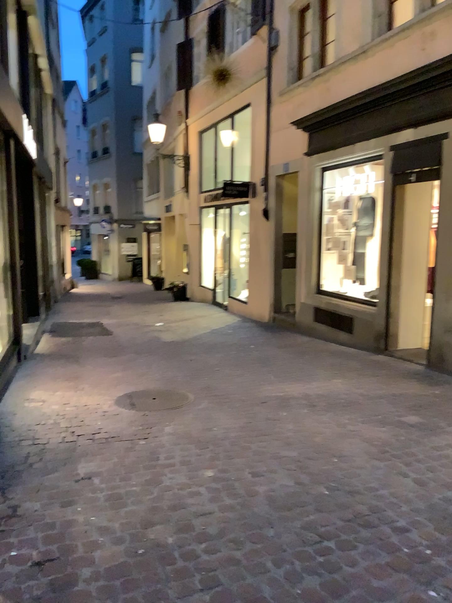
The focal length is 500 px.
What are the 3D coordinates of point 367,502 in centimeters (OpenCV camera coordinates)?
(75, 109, 264)

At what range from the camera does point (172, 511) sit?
8.34 ft

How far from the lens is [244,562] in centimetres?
213

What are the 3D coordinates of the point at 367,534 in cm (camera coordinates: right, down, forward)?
(67, 112, 234)

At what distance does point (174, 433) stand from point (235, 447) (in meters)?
0.52

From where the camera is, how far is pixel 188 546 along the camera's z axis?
7.38 ft

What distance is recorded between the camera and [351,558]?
2164 mm

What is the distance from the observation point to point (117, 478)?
2.89 metres

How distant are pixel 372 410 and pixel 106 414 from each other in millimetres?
2181

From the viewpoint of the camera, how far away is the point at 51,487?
276 cm

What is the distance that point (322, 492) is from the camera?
2.74 meters

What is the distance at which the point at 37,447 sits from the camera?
3.31m

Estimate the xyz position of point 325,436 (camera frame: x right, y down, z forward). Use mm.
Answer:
(716, 1010, 3588)

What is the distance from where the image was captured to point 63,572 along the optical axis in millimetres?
2059

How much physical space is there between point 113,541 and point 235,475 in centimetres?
88
